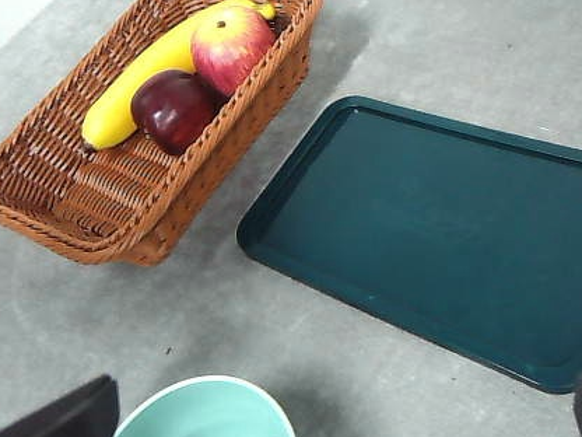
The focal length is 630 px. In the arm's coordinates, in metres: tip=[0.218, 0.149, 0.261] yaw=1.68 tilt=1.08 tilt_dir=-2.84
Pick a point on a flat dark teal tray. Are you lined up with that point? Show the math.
Flat dark teal tray: at (460, 230)
Going straight down, the gripper lands: below the image
Offset right in the image: about 0.004 m
Offset up in the image: about 0.216 m
Image right, in the arm's axes = (cos(yaw), sin(yaw)) = (cos(1.68), sin(1.68)) = (-0.109, 0.994)
Image up, in the arm's axes = (-sin(yaw), cos(yaw)) = (-0.994, -0.109)
Move = offset right * image right + offset up * image up = 0.004 * (-0.109, 0.994) + 0.216 * (-0.994, -0.109) = (-0.215, -0.020) m
Goal = tip + move = (0.218, 0.149) + (-0.215, -0.020) = (0.003, 0.129) m
Length of the move = sqrt((-0.215)^2 + (-0.020)^2) = 0.216 m
Lined up (within 0.02 m)? 0.216 >= 0.02, so no
